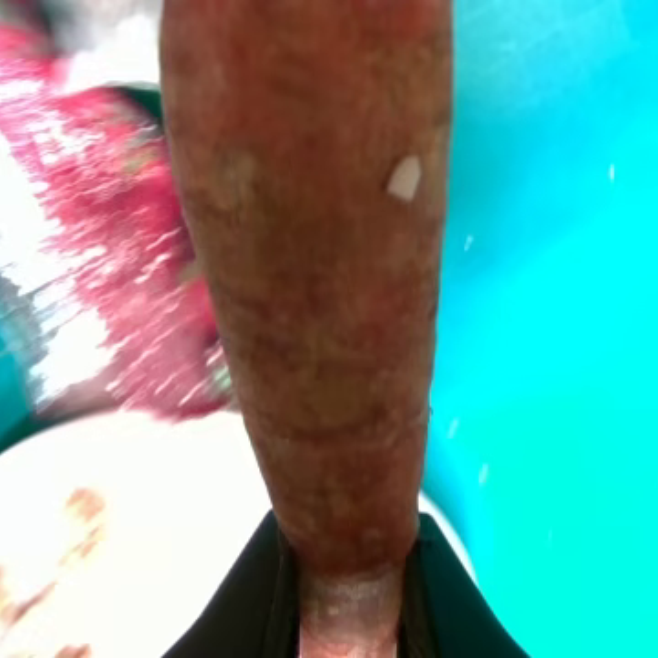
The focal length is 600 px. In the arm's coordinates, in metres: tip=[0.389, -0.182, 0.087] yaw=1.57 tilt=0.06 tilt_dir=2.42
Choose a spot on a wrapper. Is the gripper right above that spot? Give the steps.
Wrapper: at (41, 158)
Spot straight below the gripper: (343, 540)
Error right in the image ≈ -0.063 m
Error up in the image ≈ 0.051 m
Image right, in the arm's axes = (cos(yaw), sin(yaw)) = (cos(1.57), sin(1.57)) = (0.001, 1.000)
Image up, in the arm's axes = (-sin(yaw), cos(yaw)) = (-1.000, 0.001)
Move = error right · image right + error up · image up = -0.063 · (0.001, 1.000) + 0.051 · (-1.000, 0.001) = (-0.051, -0.063) m
Target = tip + move = (0.389, -0.182) + (-0.051, -0.063) = (0.338, -0.245) m
Length of the move = √((-0.051)² + (-0.063)²) = 0.081 m
Lined up (within 0.02 m)? 0.081 ≥ 0.02, so no
